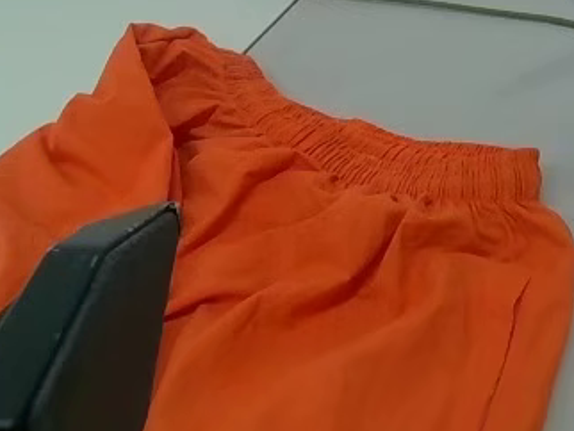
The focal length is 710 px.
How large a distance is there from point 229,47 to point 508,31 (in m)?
0.184

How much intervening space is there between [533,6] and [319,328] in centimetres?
29.3

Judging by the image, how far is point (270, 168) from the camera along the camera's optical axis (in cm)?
34.8

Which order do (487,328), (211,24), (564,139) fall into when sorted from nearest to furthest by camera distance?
1. (487,328)
2. (564,139)
3. (211,24)

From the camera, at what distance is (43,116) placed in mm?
450

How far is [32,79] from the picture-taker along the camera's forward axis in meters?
0.487

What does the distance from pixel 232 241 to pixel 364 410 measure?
0.107 m

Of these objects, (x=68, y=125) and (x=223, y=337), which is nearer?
(x=223, y=337)

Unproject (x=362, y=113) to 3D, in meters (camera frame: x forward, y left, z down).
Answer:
(0.396, -0.043, -0.058)

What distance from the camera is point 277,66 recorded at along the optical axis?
0.449 m

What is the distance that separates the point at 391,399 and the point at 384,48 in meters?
0.260

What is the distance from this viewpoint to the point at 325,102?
0.411 meters

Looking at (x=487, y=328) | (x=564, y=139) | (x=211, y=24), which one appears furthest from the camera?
(x=211, y=24)

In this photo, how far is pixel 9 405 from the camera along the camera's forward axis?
6.3cm

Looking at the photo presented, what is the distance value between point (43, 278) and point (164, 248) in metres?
0.025

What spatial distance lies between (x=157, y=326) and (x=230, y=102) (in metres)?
0.311

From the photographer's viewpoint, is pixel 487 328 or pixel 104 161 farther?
pixel 104 161

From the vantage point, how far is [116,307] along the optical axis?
0.079 m

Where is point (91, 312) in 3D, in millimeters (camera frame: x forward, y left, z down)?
(72, 19, 10)

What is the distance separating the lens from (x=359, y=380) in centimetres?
25.4

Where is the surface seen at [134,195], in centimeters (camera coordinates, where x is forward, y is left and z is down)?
(35.0, 7.4, -1.0)

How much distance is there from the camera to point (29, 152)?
1.234 feet
